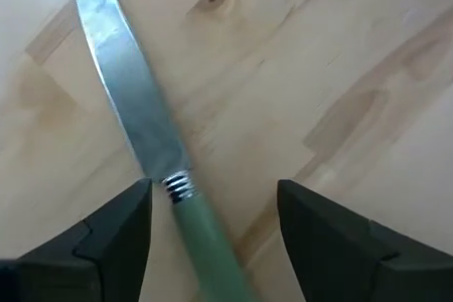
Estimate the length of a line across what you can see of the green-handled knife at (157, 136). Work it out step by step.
Physical size ≈ 1.9 cm
Endpoints: (132, 148), (178, 127)
Size in the image = √((178 − 132)² + (148 − 127)²) = 51 px
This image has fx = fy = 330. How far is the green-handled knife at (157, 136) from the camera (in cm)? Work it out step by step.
Distance from the camera = focal length × physical size ÷ size in the image = 330 × 1.9 ÷ 51 = 12.3 cm
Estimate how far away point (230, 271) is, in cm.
10.8
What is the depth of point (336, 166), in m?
0.11
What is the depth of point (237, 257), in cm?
11.2
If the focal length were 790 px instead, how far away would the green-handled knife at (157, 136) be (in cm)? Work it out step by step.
Distance from the camera = focal length × physical size ÷ size in the image = 790 × 1.9 ÷ 51 = 29.4 cm
